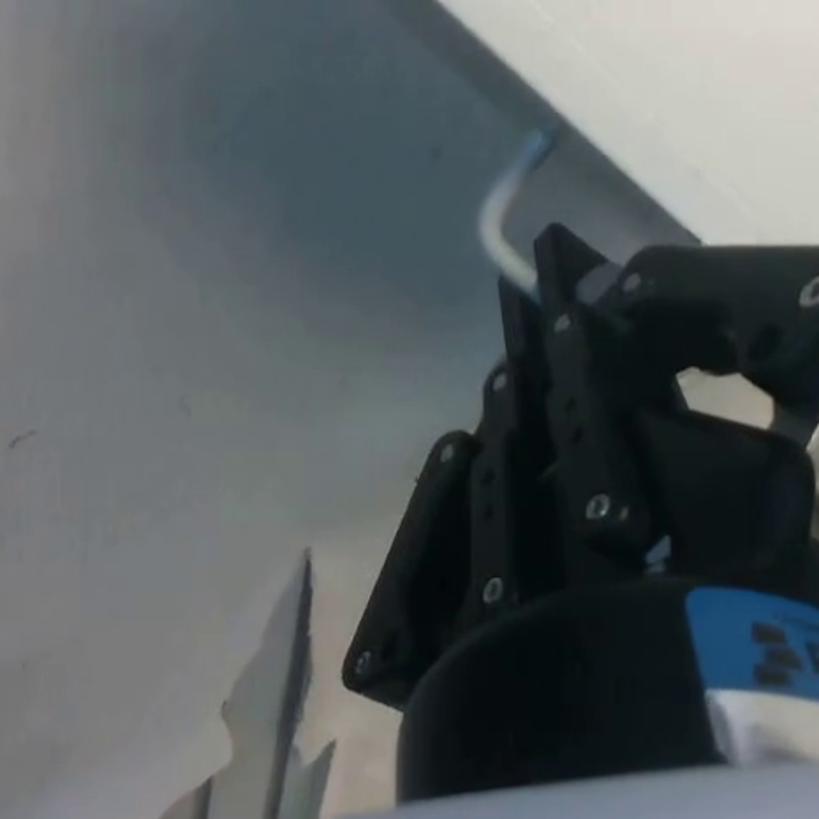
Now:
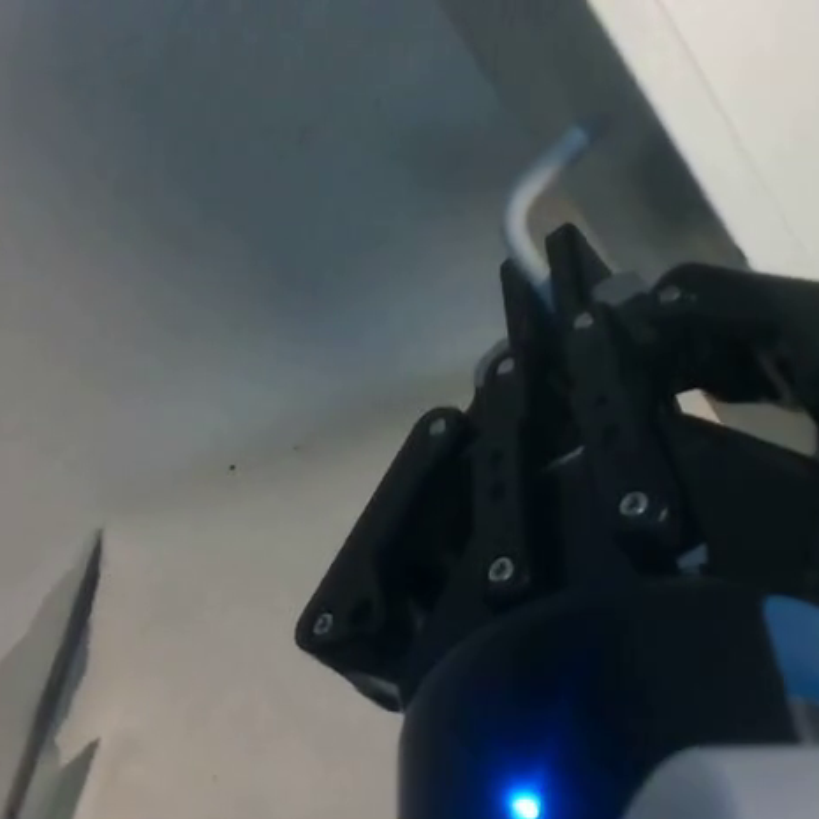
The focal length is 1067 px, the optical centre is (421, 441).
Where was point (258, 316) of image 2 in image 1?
[416, 331]
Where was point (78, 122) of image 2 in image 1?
[225, 184]
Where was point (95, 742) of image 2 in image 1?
[333, 742]
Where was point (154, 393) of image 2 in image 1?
[332, 418]
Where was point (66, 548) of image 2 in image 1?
[278, 568]
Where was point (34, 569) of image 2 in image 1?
[254, 590]
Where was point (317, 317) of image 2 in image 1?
[474, 324]
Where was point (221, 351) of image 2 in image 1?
[387, 370]
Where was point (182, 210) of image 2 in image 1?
[330, 245]
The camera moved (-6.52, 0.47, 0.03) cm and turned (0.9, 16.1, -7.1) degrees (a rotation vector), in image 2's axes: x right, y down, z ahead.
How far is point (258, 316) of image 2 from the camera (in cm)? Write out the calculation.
Same point in image 1: (416, 331)
Lens distortion: small
With the camera's turn undone = (416, 331) rotated by (-0.9, -16.1, 7.1) degrees = (122, 325)
Shift in x = 122 - 258 = -136 px
Pixels from centre = 122 - 421 = -299 px
Depth = (focal length * move right - pixels from centre * move ahead) / shift = (1067 * (-6.52) - (-299) * 0.03) / (-136) = (-6956.84 - (-8.97)) / (-136) = -6947.87 / (-136) = 51.1 cm
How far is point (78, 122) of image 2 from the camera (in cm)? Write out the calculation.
Same point in image 1: (225, 184)
Lens distortion: small
With the camera's turn undone = (225, 184) rotated by (-0.9, -16.1, 7.1) degrees = (-72, 135)
Shift in x = -72 - 78 = -150 px
Pixels from centre = -72 - 421 = -493 px
Depth = (focal length * move right - pixels from centre * move ahead) / shift = (1067 * (-6.52) - (-493) * 0.03) / (-150) = (-6956.84 - (-14.79)) / (-150) = -6942.05 / (-150) = 46.3 cm
